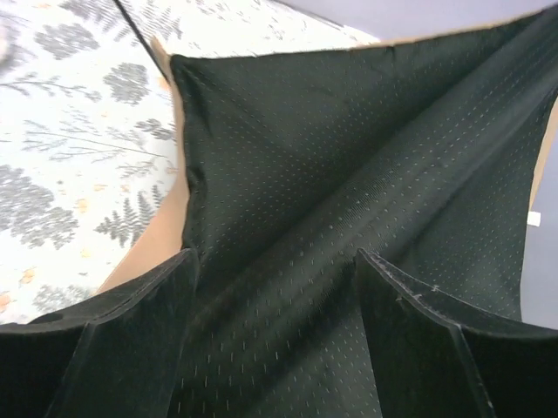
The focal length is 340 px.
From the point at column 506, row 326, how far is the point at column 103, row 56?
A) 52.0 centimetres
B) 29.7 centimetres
A

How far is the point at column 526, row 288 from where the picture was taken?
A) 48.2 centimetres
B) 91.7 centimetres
A

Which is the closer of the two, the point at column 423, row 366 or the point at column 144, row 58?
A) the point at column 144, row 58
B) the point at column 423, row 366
B

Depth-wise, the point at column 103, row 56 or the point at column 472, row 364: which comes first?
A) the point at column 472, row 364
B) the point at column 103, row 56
A

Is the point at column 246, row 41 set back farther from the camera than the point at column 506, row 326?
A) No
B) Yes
B

